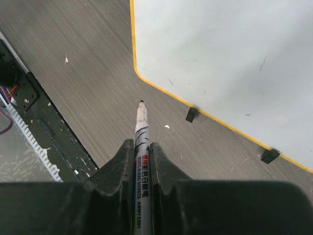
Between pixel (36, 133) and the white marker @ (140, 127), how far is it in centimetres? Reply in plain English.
approx 47.9 centimeters
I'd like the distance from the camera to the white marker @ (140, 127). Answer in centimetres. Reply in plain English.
It's roughly 15.3 centimeters from the lens.
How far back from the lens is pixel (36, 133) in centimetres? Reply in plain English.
52.8 centimeters or so.
